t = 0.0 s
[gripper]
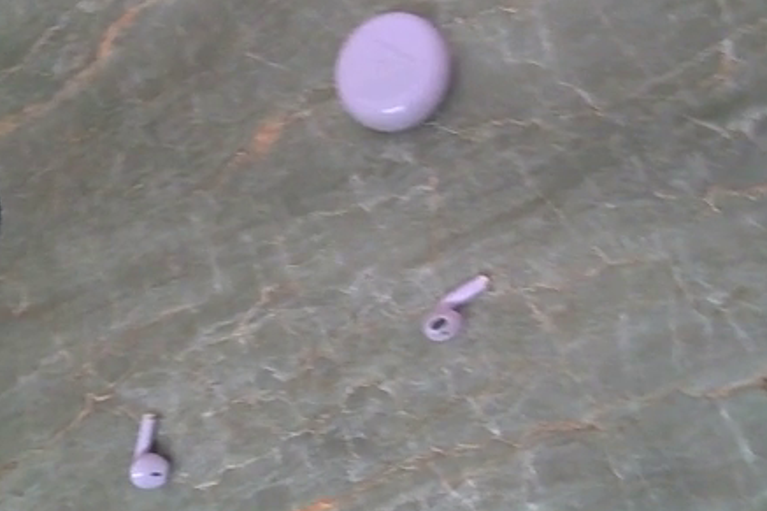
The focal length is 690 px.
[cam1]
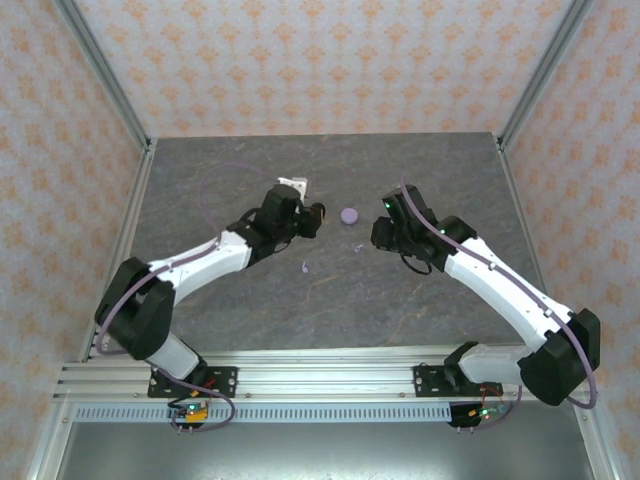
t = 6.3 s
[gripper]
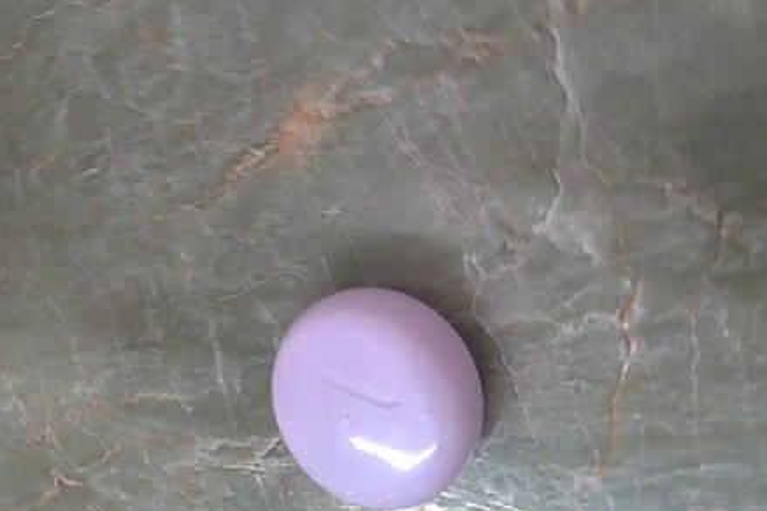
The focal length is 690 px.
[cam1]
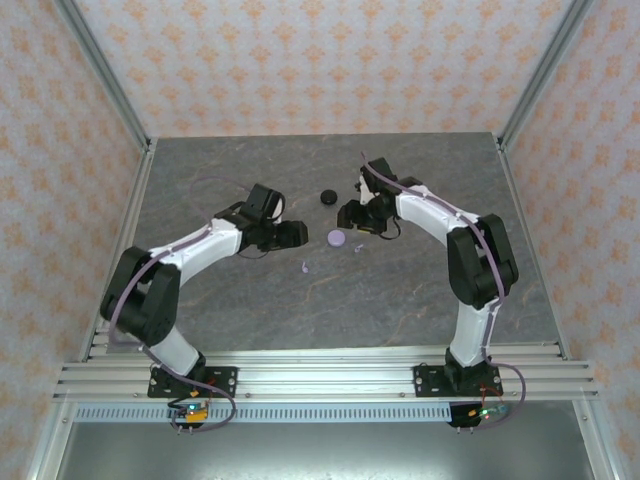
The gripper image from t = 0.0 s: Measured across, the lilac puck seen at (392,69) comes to 5.0 centimeters.
